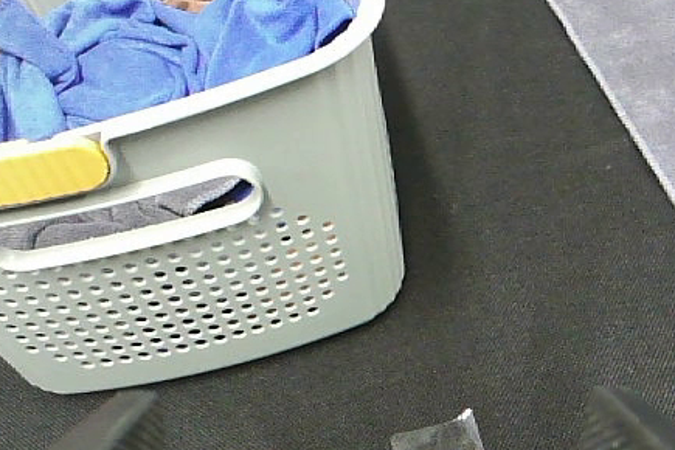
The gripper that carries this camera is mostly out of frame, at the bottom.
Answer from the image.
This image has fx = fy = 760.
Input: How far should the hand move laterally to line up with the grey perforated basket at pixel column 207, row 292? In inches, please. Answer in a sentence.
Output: The lateral move that lines the hand up with the grey perforated basket is 3.0 inches to the left.
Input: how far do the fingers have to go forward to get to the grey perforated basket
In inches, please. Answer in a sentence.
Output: Moving straight along its axis, the tool tip reaches the level of the grey perforated basket after 9.4 inches.
